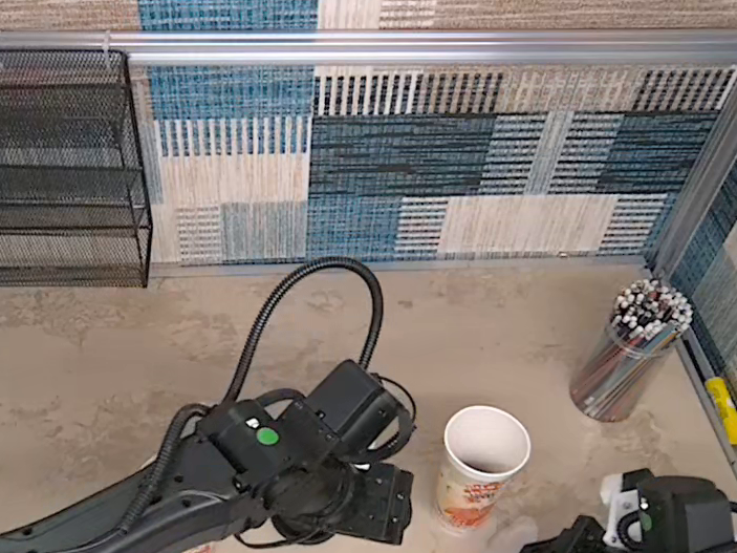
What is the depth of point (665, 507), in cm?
62.8
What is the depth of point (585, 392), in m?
1.050
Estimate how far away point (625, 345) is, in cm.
94.9
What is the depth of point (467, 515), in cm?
90.3
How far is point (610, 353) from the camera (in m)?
0.980
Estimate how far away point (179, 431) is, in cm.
53.8
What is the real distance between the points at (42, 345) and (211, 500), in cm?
69.7
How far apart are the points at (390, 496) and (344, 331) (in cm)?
51.0
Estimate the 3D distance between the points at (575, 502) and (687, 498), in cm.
38.8
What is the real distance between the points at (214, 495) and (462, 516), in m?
0.483
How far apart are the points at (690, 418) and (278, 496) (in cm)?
76.8
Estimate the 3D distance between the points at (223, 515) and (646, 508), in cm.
35.7
